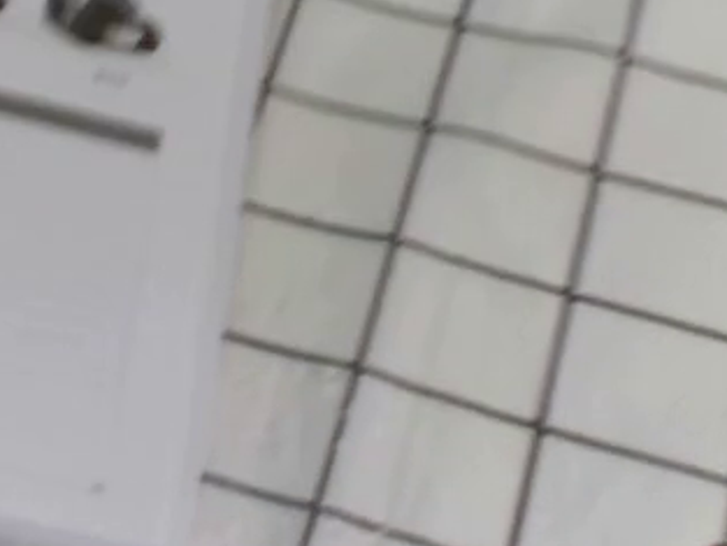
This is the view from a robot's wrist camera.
Prompt: Where along the depth axis is pixel (x=1, y=3), counting from the camera?
Response: 38.7 cm.

Prompt: How far apart are pixel (x=412, y=177) and pixel (x=91, y=231) in real space, point to point?
Response: 9.1 cm.

Prompt: Tell me the distance between pixel (x=505, y=198) and pixel (x=207, y=365).
Response: 9.5 cm.

Prompt: Between pixel (x=1, y=3) and pixel (x=572, y=266), what's the distance?
Response: 17.3 cm.

Prompt: Looking at this photo, what's the depth of pixel (x=186, y=98)?
Response: 39.2 cm.

Prompt: Pixel (x=91, y=231) is how far from the camera?
Response: 36.6 cm.

